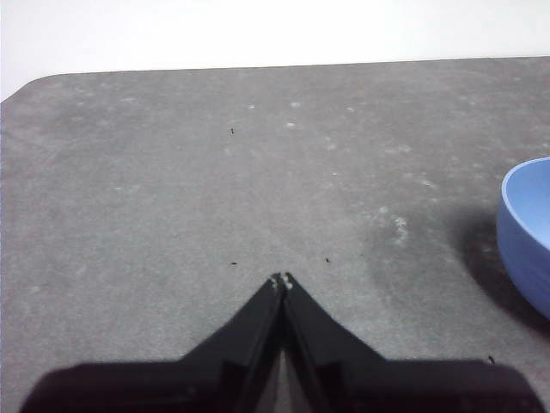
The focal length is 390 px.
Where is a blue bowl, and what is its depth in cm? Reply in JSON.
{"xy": [518, 251], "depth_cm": 23.2}
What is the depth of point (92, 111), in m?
0.562
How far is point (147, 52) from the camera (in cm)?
70.4
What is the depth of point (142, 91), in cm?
62.9
